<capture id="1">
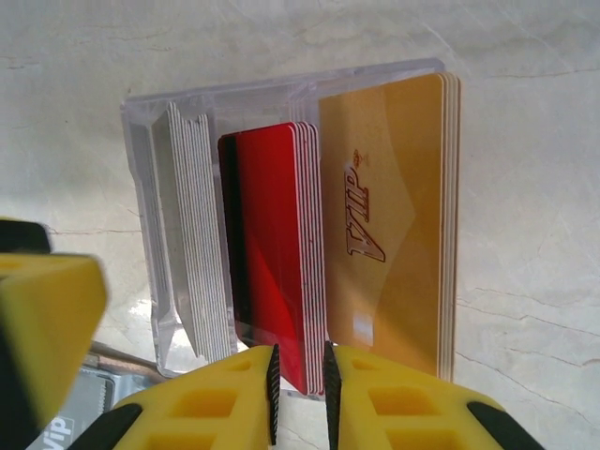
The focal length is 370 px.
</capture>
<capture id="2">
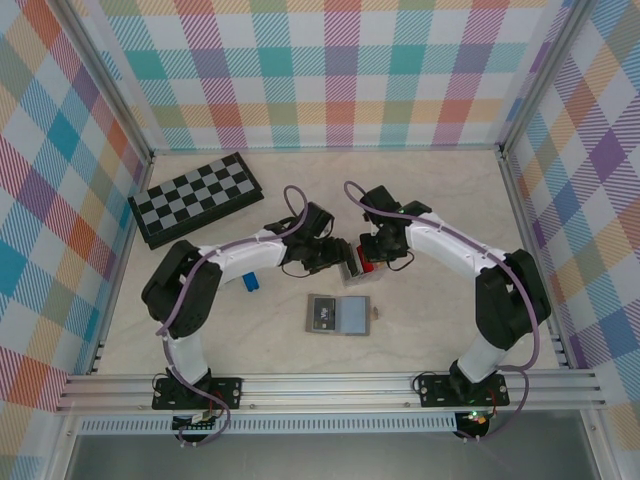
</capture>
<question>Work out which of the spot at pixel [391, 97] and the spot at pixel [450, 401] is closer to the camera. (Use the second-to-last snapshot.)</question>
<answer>The spot at pixel [450, 401].</answer>
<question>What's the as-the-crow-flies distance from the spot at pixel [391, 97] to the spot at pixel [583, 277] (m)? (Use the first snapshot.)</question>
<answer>~0.133 meters.</answer>
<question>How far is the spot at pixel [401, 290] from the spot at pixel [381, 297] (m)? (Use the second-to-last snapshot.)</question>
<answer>~0.007 meters.</answer>
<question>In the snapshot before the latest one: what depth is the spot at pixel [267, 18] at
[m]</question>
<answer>~0.154 meters.</answer>
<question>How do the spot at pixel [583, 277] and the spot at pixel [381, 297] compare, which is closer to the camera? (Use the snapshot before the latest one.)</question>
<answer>The spot at pixel [381, 297].</answer>
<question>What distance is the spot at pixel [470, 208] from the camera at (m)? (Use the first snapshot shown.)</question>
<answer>~0.158 meters.</answer>
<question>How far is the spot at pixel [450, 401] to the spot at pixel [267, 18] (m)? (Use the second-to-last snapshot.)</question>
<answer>~0.153 meters.</answer>
